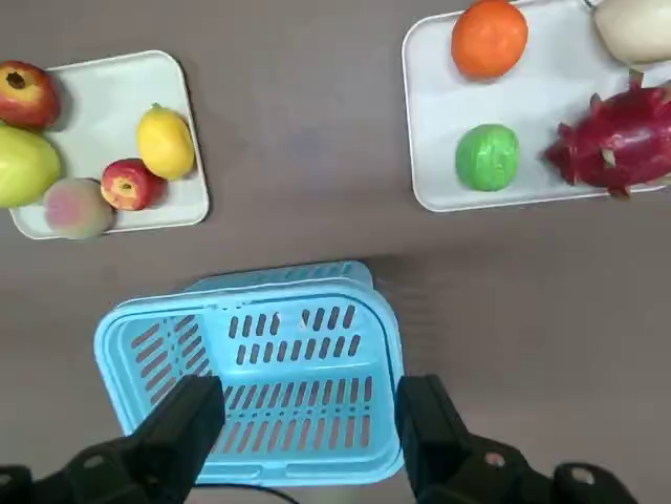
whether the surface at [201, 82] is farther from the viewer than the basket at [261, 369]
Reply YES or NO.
NO
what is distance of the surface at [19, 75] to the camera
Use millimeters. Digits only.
467
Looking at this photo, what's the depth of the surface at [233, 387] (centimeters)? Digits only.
61
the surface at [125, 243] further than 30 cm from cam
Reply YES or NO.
YES
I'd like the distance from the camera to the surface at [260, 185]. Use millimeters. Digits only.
534
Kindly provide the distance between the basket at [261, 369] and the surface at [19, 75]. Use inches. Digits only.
19
